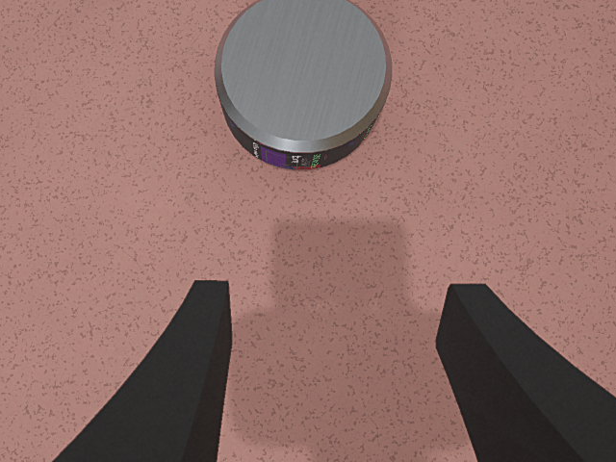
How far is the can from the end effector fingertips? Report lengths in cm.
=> roughly 14.7 cm
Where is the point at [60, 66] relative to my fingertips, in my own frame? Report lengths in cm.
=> 13.7 cm to the left, 1.5 cm up and 19.0 cm forward
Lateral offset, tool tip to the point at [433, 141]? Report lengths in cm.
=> 7.0 cm to the right
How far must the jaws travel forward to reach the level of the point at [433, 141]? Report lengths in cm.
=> roughly 16.4 cm
